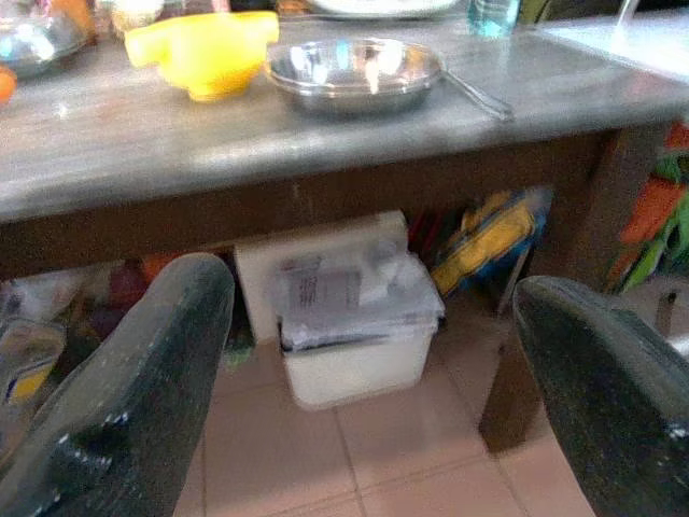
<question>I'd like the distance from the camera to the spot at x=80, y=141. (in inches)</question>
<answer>About 14.1 in from the camera.</answer>
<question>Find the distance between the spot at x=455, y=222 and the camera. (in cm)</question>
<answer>Maybe 105.0 cm.</answer>
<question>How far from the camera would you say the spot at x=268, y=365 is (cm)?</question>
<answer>Close to 107.0 cm.</answer>
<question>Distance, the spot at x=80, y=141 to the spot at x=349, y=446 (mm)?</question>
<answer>It's about 766 mm.</answer>
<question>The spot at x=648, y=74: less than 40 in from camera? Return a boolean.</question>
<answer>True</answer>
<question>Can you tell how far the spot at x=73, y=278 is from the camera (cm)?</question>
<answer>Its depth is about 93.6 cm.</answer>
